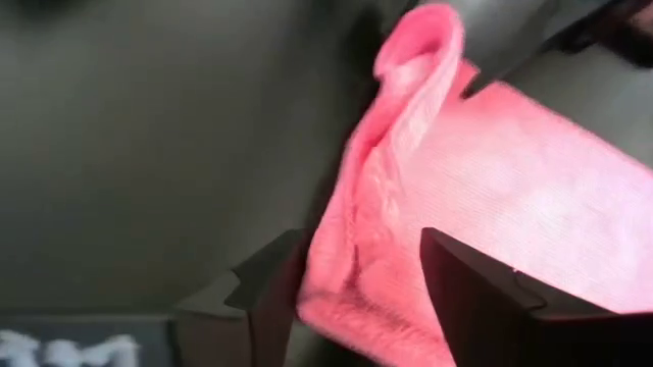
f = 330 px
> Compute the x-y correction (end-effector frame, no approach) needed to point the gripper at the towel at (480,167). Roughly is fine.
Right by 61 millimetres, up by 8 millimetres.
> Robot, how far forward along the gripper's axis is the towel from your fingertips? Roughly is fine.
54 millimetres.
